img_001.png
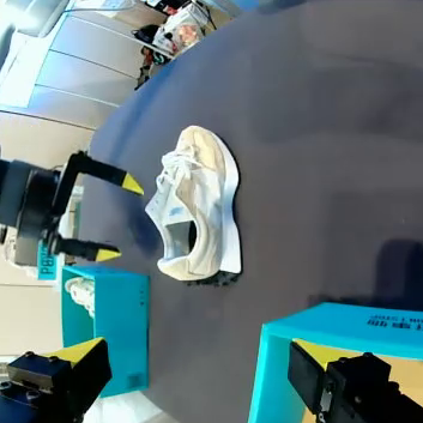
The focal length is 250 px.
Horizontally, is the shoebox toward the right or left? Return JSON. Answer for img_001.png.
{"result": "left"}
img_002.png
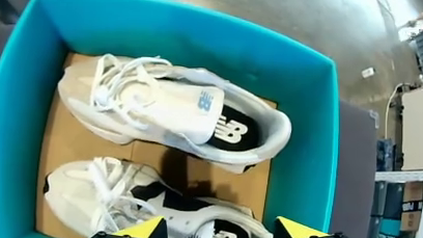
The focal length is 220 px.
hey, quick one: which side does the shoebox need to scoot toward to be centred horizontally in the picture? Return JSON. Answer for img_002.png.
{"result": "left"}
